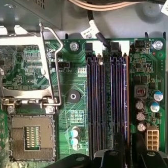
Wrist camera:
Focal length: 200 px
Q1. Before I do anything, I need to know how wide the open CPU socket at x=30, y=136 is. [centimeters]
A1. around 4 cm

